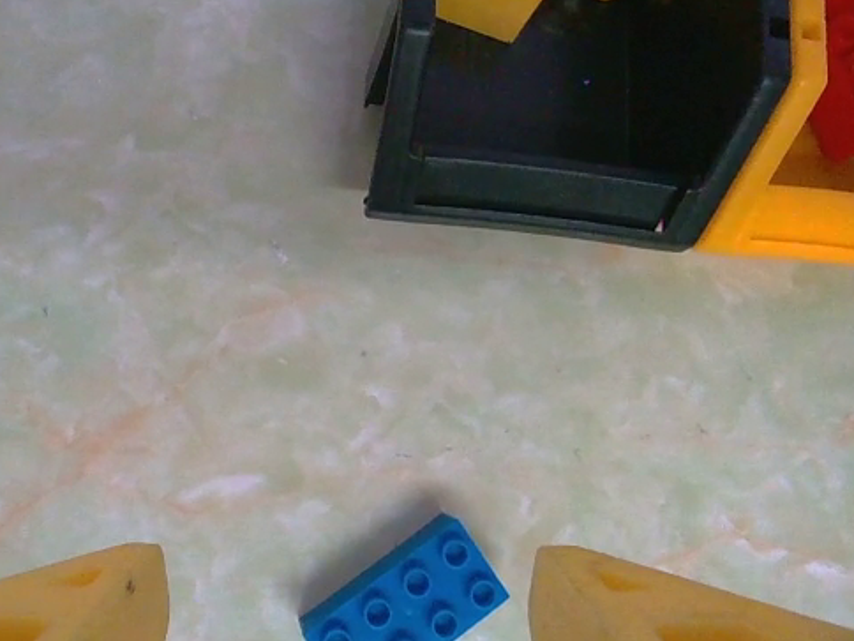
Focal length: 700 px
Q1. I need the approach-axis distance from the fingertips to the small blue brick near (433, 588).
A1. Still 8.9 cm.

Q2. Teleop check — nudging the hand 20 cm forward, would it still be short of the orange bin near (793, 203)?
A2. no

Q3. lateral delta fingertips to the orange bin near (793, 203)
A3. Approximately 15.4 cm right.

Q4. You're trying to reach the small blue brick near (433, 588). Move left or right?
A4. My answer: right.

